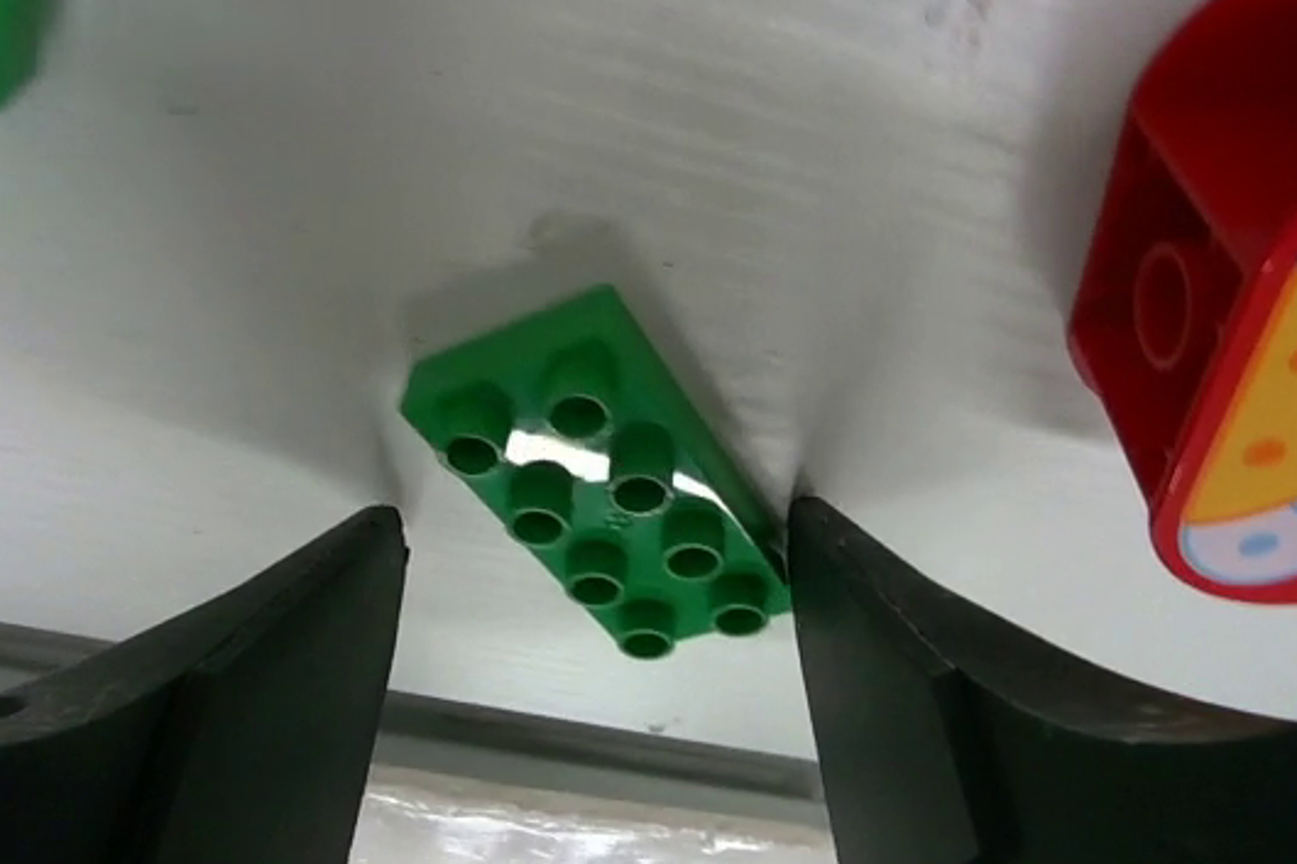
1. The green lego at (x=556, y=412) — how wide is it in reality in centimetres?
approx. 3.2 cm
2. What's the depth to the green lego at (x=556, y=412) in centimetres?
approx. 12.6 cm
